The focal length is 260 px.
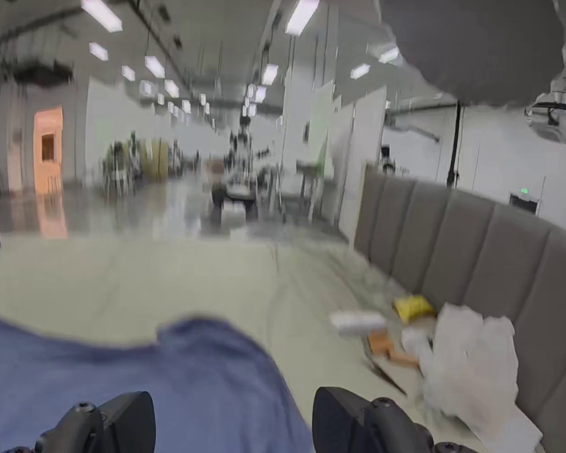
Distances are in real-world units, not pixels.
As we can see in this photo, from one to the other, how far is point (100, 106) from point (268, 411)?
7.915 meters

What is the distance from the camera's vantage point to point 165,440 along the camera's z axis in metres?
0.224

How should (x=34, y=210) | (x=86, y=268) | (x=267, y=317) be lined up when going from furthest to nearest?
(x=34, y=210)
(x=86, y=268)
(x=267, y=317)

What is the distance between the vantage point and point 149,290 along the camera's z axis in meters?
0.574

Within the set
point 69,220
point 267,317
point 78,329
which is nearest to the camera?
point 78,329

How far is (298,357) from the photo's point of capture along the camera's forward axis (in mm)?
436

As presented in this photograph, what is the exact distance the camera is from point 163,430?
9.37 inches

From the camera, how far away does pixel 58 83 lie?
4.584m

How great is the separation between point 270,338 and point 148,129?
7199 mm

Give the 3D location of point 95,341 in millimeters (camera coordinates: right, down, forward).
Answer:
(-342, 200, 358)

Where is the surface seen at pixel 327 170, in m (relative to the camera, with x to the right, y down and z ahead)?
(0.652, -0.822, 3.779)

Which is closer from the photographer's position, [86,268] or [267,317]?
[267,317]

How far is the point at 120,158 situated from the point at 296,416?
21.554ft

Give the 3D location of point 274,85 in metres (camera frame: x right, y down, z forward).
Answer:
(-0.084, -3.784, 6.462)

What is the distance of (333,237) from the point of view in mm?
3355

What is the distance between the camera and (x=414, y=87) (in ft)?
22.256

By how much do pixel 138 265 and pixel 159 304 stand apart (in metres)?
0.240

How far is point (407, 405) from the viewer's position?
0.346 meters

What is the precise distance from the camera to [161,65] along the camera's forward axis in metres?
5.814

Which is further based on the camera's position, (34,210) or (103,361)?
(34,210)

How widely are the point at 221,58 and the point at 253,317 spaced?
755.1 cm

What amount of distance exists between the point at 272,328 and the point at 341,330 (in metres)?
0.155
